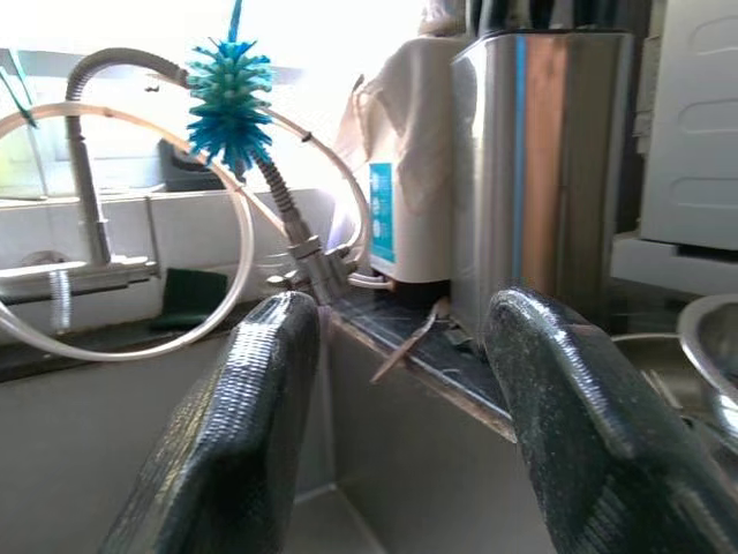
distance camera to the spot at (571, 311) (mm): 82
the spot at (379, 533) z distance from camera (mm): 459
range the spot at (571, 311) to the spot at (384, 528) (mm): 438
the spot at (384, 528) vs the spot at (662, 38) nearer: spot at (384, 528)
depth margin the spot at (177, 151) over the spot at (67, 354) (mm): 119
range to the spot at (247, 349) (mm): 70
